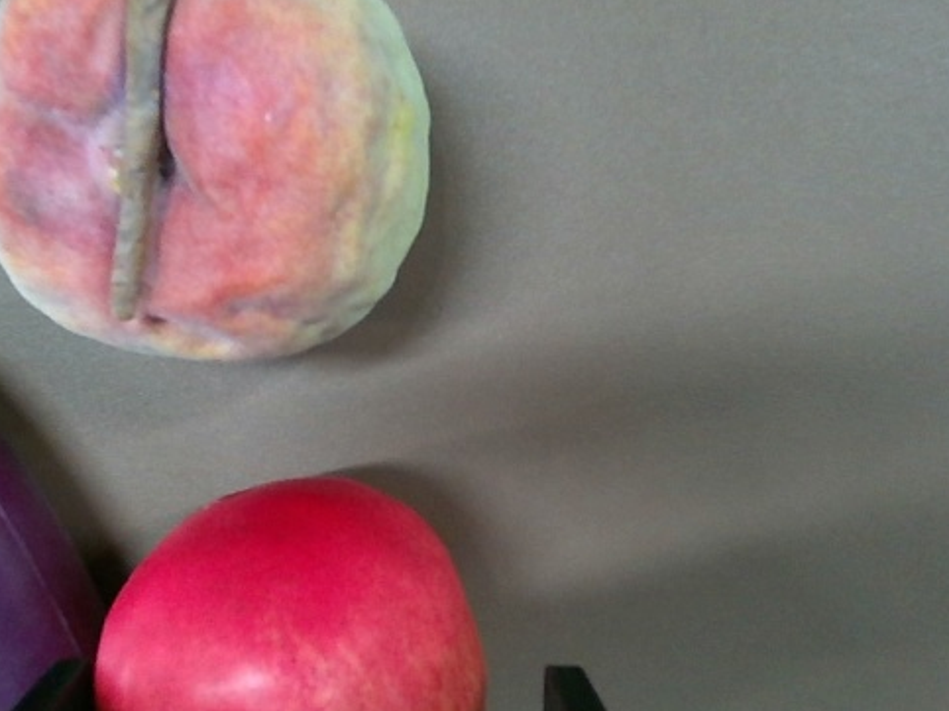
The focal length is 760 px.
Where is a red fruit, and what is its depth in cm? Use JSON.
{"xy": [289, 664], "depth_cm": 12.4}
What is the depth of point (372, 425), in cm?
18.7
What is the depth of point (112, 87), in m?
0.113
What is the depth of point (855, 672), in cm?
17.7
